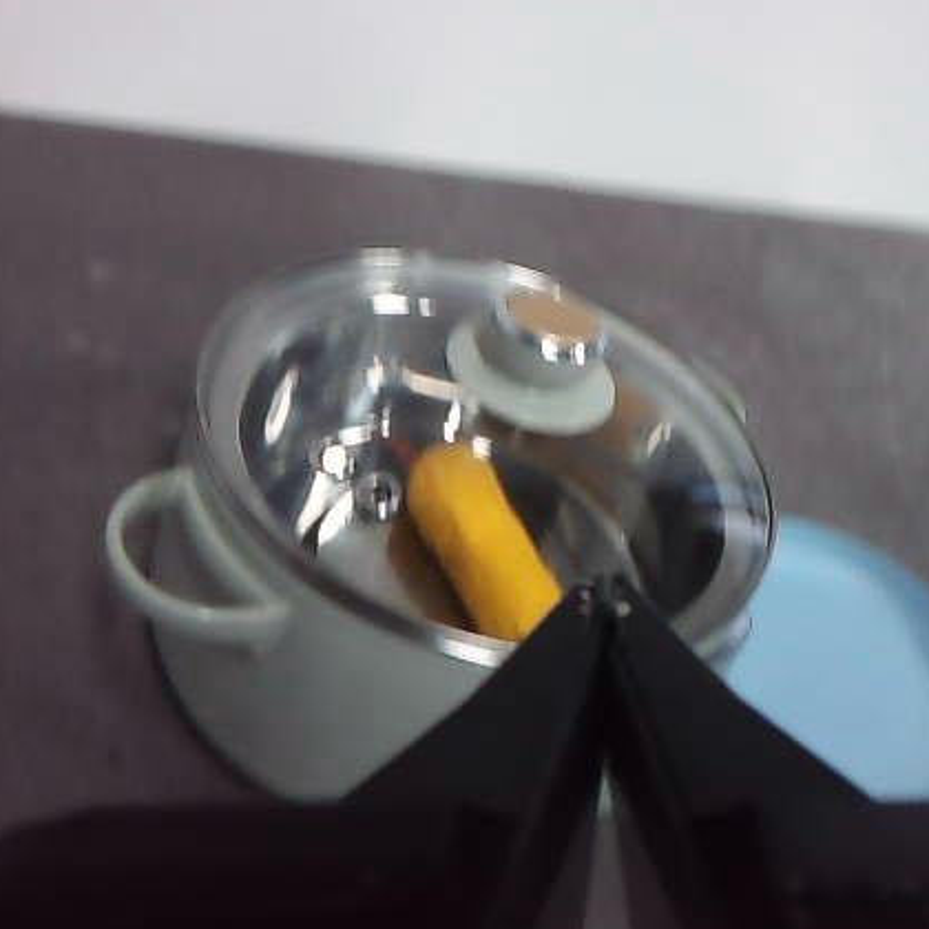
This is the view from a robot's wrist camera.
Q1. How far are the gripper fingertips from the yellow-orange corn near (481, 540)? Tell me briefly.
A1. Close to 304 mm.

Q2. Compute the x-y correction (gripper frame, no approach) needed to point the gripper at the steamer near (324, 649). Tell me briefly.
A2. Go 89 mm left and 114 mm down.

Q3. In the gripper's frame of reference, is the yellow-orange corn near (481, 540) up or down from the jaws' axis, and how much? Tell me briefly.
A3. Go 133 mm down.

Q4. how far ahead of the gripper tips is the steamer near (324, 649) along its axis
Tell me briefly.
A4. 160 mm or so.

